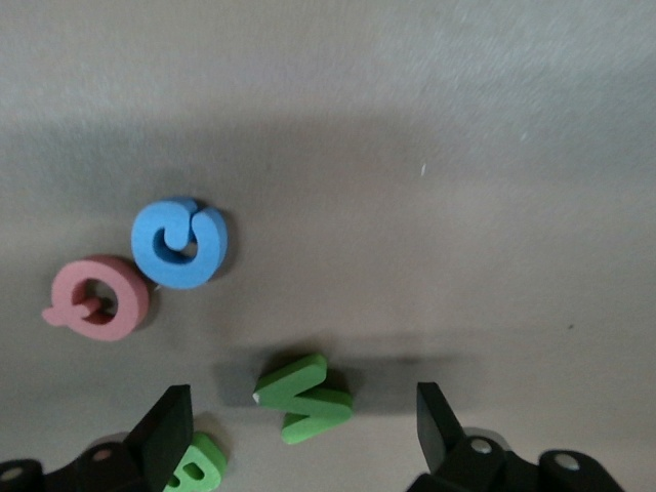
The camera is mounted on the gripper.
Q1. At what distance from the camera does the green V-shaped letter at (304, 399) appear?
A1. 0.15m

